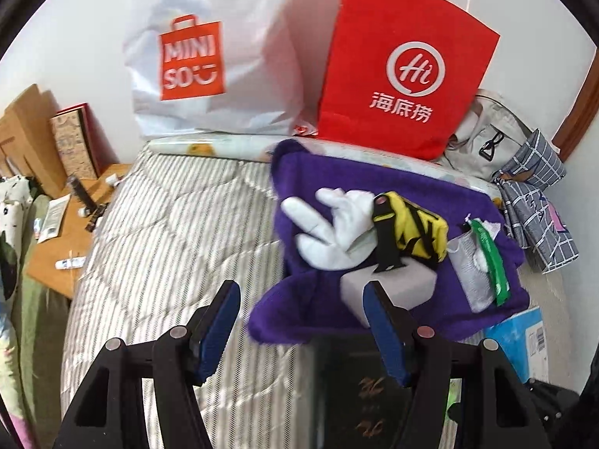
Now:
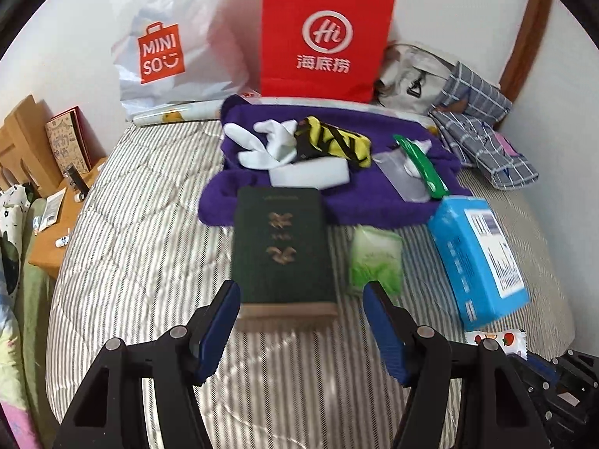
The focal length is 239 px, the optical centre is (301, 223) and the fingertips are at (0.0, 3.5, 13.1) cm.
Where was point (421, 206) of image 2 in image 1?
[488, 318]
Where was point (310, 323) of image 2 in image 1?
out of view
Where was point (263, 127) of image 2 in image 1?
[332, 200]
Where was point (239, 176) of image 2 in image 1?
[302, 282]
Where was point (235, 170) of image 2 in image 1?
[298, 273]
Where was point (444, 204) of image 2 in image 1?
[510, 322]
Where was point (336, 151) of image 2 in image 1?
[419, 249]
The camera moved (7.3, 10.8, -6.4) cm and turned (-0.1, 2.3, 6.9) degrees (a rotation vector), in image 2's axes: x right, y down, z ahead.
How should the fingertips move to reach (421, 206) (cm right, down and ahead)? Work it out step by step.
In image 1: (488, 318)
Lens distortion: too large to triangulate
Estimated depth ≈ 26.3 cm
Right of the camera ≈ 14.4 cm
Down from the camera ≈ -2.1 cm
Offset = (right, down, depth) − fingertips = (14.4, -2.1, 26.3) − (0.0, 3.5, 13.1) = (14.4, -5.6, 13.2) cm
Would closing now pinch that exact spot? no
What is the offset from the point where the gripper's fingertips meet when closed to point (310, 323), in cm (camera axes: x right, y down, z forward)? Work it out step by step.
In image 1: out of view, so can't triangulate
Estimated depth ≈ 17.3 cm
Right of the camera ≈ 0.6 cm
Down from the camera ≈ 7.7 cm
Offset = (right, down, depth) − fingertips = (0.6, 7.7, 17.3) − (0.0, 3.5, 13.1) = (0.6, 4.2, 4.2) cm
Would closing now pinch that exact spot? no
